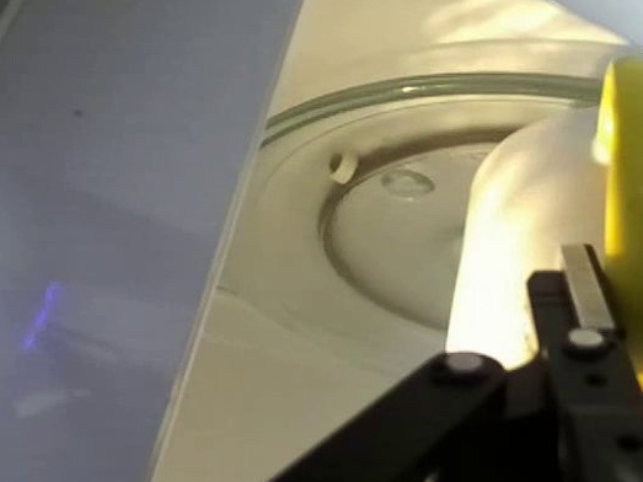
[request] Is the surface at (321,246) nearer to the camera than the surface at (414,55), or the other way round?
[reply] the surface at (414,55)
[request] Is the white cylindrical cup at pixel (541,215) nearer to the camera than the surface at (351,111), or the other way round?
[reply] the white cylindrical cup at pixel (541,215)
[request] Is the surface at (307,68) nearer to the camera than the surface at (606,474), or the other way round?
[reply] the surface at (606,474)
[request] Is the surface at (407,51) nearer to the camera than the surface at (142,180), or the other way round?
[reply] the surface at (142,180)
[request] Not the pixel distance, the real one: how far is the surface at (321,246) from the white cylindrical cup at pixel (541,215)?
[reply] 18.6 centimetres
